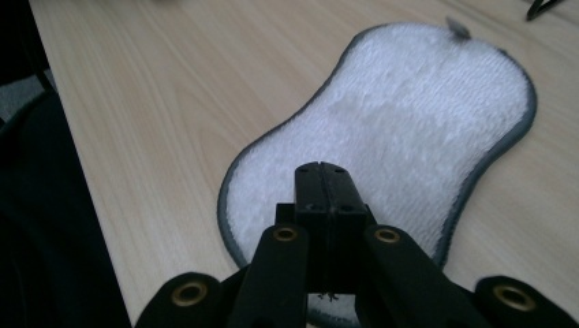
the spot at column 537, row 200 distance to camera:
128 millimetres
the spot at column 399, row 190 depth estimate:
134 millimetres
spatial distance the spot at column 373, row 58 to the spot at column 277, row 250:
144 millimetres
